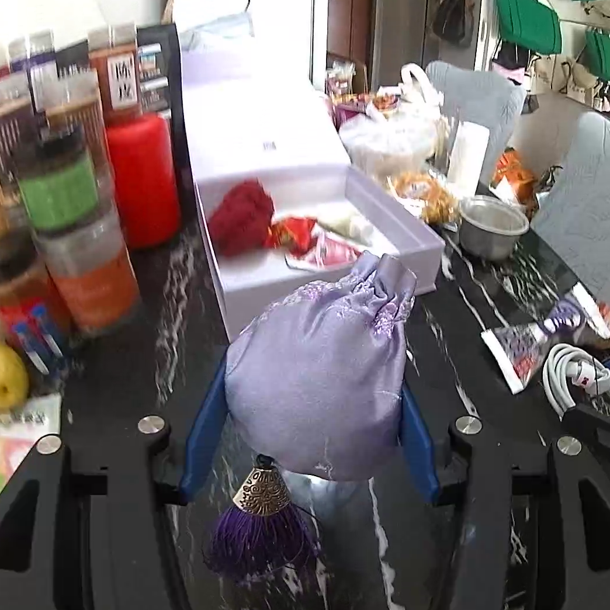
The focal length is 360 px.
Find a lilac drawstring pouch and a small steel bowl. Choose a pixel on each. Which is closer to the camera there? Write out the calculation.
Lilac drawstring pouch: pixel (315, 371), depth ≈ 9.4 cm
Small steel bowl: pixel (481, 211), depth ≈ 44.4 cm
Compare the depths: 9.4 < 44.4
Answer: lilac drawstring pouch
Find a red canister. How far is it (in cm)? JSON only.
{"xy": [139, 147], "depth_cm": 34.6}
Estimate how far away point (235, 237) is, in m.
0.369
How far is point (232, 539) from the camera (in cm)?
8.8
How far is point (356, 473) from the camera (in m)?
0.090
